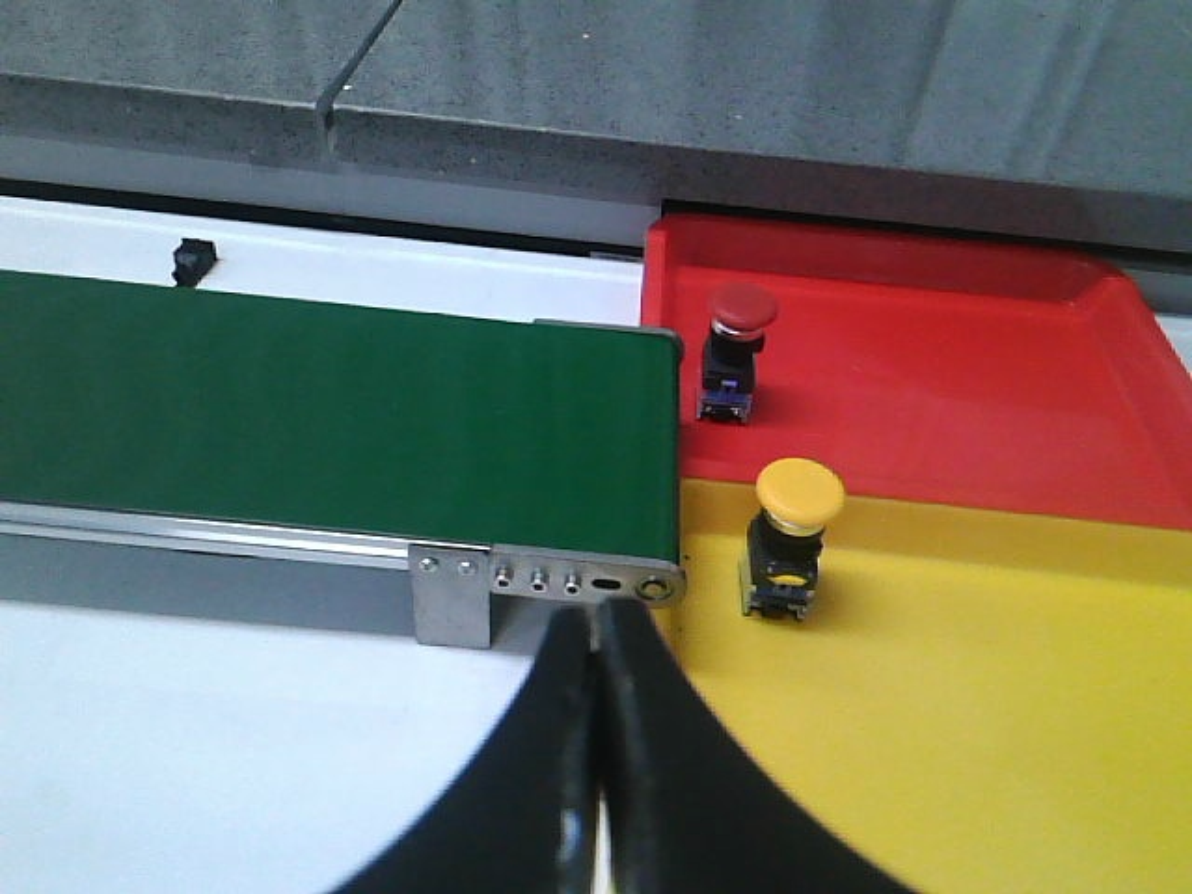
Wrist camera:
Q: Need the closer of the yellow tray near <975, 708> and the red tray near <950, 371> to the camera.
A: The yellow tray.
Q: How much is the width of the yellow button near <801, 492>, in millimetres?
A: 37 millimetres.
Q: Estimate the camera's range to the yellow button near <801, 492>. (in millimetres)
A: 392 millimetres.
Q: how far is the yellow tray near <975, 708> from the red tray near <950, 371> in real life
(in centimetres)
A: 24.2 centimetres.
